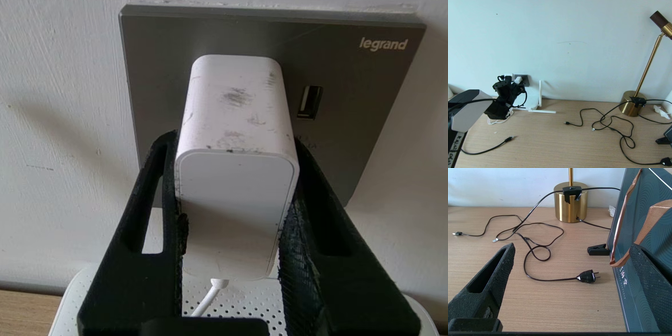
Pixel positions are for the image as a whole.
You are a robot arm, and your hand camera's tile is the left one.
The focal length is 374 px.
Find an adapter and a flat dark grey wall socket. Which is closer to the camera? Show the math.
Adapter: at (235, 175), depth ≈ 9.5 cm
Flat dark grey wall socket: at (358, 118), depth ≈ 13.8 cm
Depths: 9.5 < 13.8
Closer: adapter
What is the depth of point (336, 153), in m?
0.151
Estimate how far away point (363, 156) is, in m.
0.150
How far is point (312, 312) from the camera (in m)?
0.075
